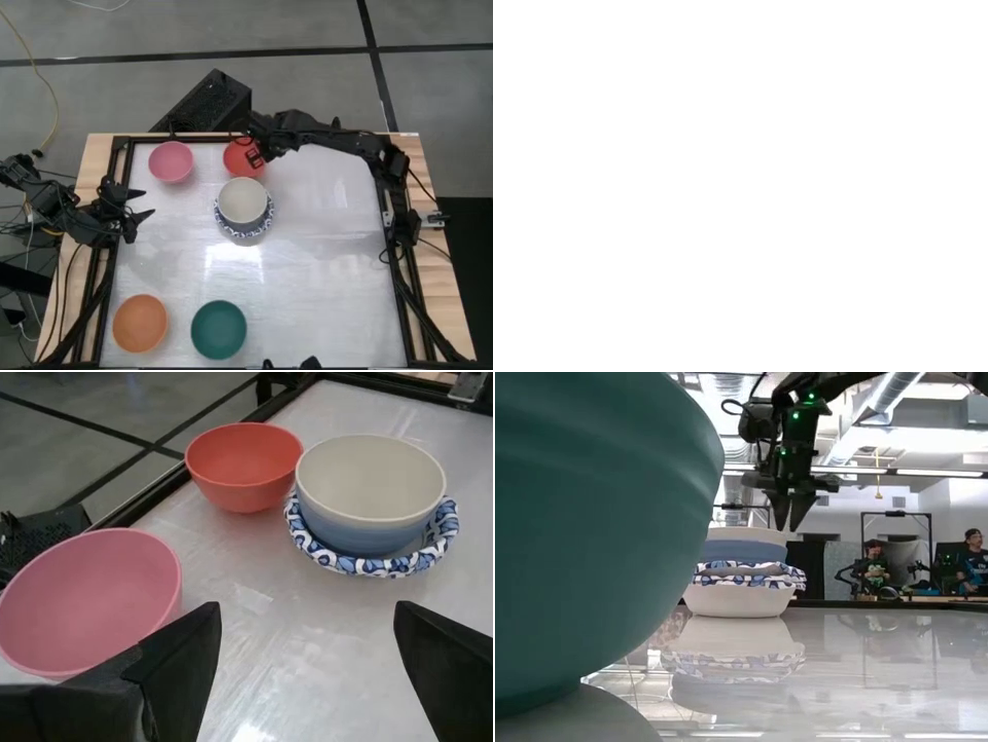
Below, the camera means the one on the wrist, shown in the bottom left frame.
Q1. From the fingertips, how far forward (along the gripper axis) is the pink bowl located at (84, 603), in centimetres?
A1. 19.6 centimetres

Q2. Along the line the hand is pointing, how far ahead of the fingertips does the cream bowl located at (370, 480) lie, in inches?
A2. 12.4 inches

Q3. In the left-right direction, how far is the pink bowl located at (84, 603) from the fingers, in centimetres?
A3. 20.2 centimetres to the left

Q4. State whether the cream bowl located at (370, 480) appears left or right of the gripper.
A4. Right

